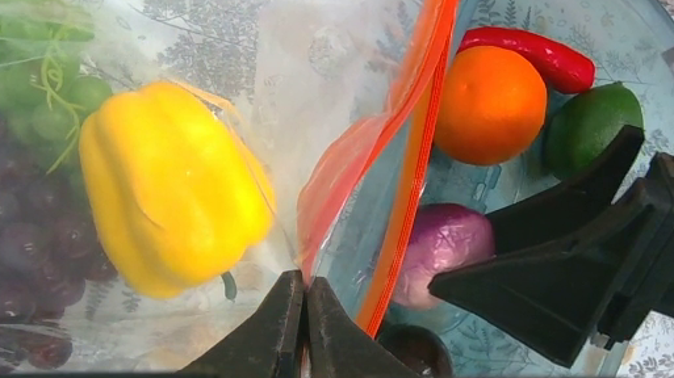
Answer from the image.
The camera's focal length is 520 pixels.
The yellow pepper is approximately 77 mm in width.
Judging by eye, the orange is 309 mm from the camera.
Judging by eye, the yellow pepper is 225 mm from the camera.
